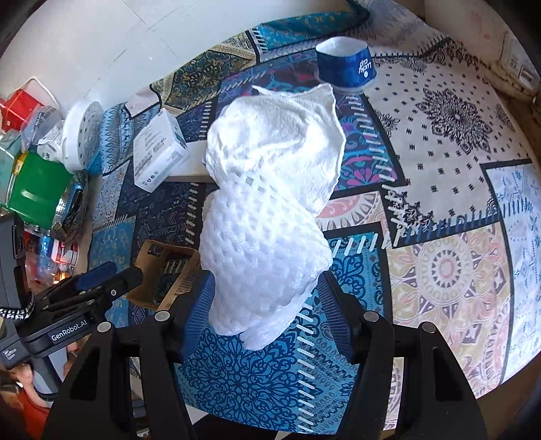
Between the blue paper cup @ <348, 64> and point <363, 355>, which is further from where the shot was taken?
The blue paper cup @ <348, 64> is further.
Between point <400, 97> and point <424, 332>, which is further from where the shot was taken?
Point <400, 97> is further.
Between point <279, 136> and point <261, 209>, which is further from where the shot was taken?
Point <279, 136> is further.
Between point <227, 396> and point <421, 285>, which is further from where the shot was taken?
Point <227, 396> is further.
